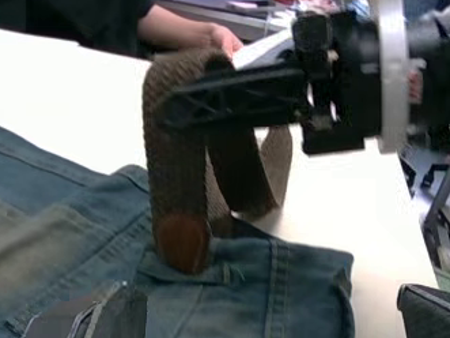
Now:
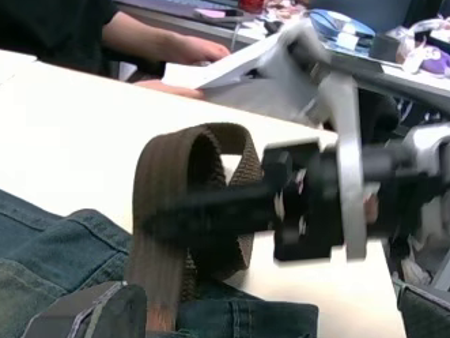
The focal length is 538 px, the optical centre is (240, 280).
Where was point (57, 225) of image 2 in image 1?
[104, 180]
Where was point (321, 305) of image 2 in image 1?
[352, 251]
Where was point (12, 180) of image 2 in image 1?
[61, 145]
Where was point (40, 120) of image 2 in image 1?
[83, 96]
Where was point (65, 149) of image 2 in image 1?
[108, 120]
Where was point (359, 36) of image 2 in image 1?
hidden
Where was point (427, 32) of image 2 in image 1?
out of view
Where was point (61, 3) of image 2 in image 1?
out of view
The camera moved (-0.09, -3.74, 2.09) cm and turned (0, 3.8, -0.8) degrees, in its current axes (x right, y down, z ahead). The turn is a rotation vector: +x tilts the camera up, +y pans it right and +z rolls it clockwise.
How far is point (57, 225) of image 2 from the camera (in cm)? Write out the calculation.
Match in image 1: (104, 180)
Lens distortion: small
Without the rotation = (104, 180) rotated by (0, -3.8, 0.8) degrees = (67, 176)
Disparity in y = 176 - 225 = -49 px
Pixels from centre = 176 - 280 = -104 px
Depth = (focal length × move down - pixels from centre × move ahead) / disparity = (538 × (-3.74) - (-104) × 2.09) / (-49) = (-2012.12 - (-217.36)) / (-49) = -1794.76 / (-49) = 36.6 cm
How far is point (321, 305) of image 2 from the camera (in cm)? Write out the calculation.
Match in image 1: (352, 251)
Lens distortion: small
Without the rotation = (352, 251) rotated by (0, -3.8, 0.8) degrees = (316, 253)
Disparity in y = 253 - 305 = -52 px
Pixels from centre = 253 - 280 = -27 px
Depth = (focal length × move down - pixels from centre × move ahead) / disparity = (538 × (-3.74) - (-27) × 2.09) / (-52) = (-2012.12 - (-56.43)) / (-52) = -1955.69 / (-52) = 37.6 cm
